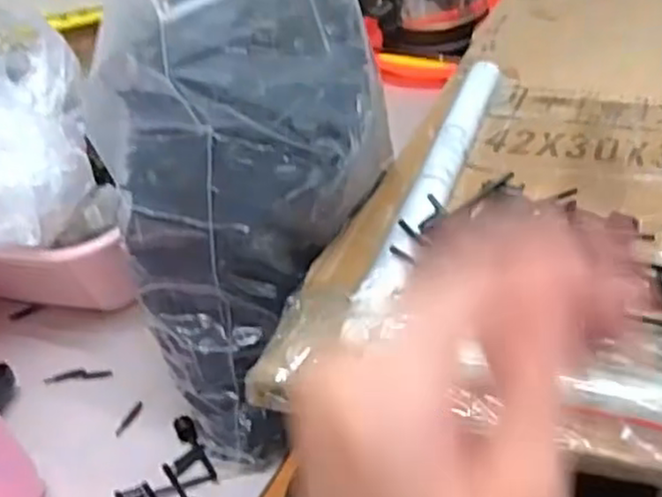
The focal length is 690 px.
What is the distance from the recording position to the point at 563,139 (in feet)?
1.617

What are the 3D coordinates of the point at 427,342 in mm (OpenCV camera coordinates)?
(21, 20, 141)

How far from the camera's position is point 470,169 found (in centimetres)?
47.8

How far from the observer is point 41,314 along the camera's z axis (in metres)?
0.681

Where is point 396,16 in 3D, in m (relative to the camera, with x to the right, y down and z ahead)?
(0.097, -0.299, 0.966)

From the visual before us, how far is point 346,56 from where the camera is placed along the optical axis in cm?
44.3

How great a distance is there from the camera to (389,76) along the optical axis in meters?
0.989

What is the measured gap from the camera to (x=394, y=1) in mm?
961

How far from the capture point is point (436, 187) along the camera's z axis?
0.456 metres

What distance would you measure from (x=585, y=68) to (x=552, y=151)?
14.0cm

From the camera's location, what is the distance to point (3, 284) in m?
0.693

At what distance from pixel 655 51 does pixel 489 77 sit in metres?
0.155

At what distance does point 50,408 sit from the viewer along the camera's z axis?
57.6cm

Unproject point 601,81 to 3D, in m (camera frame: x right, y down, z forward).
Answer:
(0.224, -0.133, 0.560)

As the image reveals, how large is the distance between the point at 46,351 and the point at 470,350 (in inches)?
22.24
